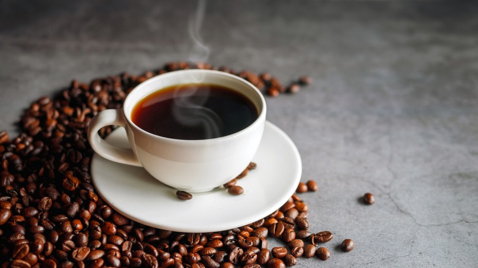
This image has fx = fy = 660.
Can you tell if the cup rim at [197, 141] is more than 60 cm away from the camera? No.
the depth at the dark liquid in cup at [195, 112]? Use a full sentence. The dark liquid in cup at [195, 112] sits 46.3 cm from the camera.
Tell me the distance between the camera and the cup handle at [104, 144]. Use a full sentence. From where the picture was taken, the cup handle at [104, 144] is about 44.7 cm away.
